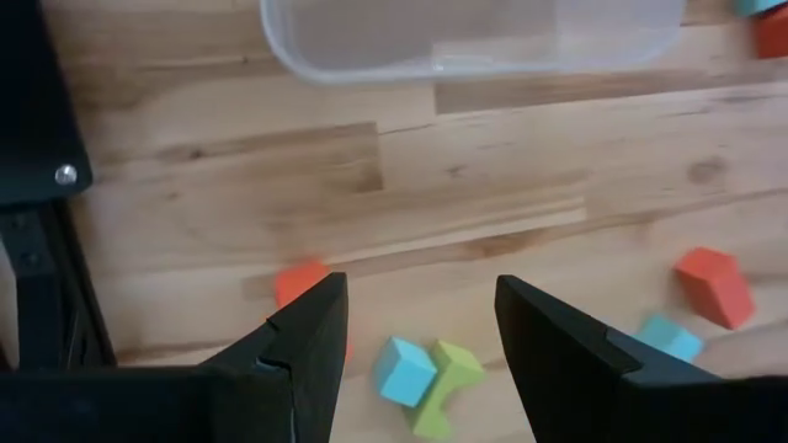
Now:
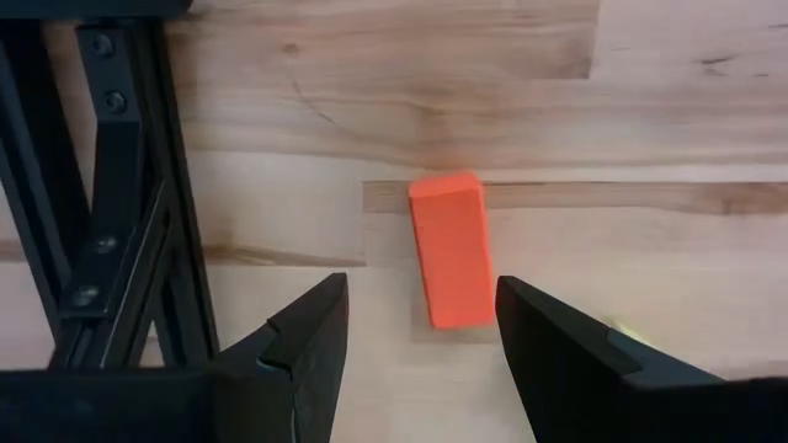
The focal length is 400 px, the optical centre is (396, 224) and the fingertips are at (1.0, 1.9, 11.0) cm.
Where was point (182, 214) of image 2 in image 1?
[95, 331]
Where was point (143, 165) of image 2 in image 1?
[62, 305]
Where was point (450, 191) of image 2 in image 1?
[304, 274]
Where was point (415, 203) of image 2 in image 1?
[280, 288]
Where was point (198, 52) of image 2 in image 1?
[97, 206]
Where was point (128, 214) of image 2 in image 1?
[53, 346]
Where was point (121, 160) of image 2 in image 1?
[42, 304]
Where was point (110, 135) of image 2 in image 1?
[30, 286]
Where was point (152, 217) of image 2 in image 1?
[72, 342]
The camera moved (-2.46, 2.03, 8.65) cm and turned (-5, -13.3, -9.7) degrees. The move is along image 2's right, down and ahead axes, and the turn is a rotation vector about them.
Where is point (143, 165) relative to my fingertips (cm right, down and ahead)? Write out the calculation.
In image 1: (62, 305)
Lens distortion: small
Without the rotation = (62, 305) rotated by (5, 13.3, 9.7) degrees = (193, 219)
Parallax in y = 219 − 165 = 54 px
Pixels from centre = 219 − 224 = -5 px
Depth = (focal length × move down − pixels from centre × move ahead) / parallax = (400 × 2.03 − (-5) × 8.65) / 54 = (812 − (-43.25)) / 54 = 855.25 / 54 = 15.8 cm
Right of the camera = (x − centre x) × depth / focal length = (143 − 396) × 15.8 / 400 = -10.0 cm
Down from the camera = (y − centre y) × depth / focal length = (165 − 224) × 15.8 / 400 = -2.3 cm
From the fingertips = (right, down, depth) − fingertips = (-10.0, -2.3, 15.8) − (1.0, 1.9, 11.0) = (-11.0, -4.2, 4.8) cm
Would the fingertips close on that exact spot? no
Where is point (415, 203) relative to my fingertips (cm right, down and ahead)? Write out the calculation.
In image 1: (280, 288)
Lens distortion: small
Without the rotation = (280, 288) rotated by (5, 13.3, 9.7) degrees = (370, 239)
Parallax in x = 370 − 415 = -45 px
Pixels from centre = 370 − 396 = -26 px
Depth = (focal length × move right − pixels from centre × move ahead) / parallax = (400 × (-2.46) − (-26) × 8.65) / (-45) = (-984 − (-224.9)) / (-45) = -759.1 / (-45) = 16.9 cm
Right of the camera = (x − centre x) × depth / focal length = (415 − 396) × 16.9 / 400 = 0.8 cm
Down from the camera = (y − centre y) × depth / focal length = (203 − 224) × 16.9 / 400 = -0.9 cm
From the fingertips = (right, down, depth) − fingertips = (0.8, -0.9, 16.9) − (1.0, 1.9, 11.0) = (-0.2, -2.8, 5.9) cm
Would the fingertips close on that exact spot? no
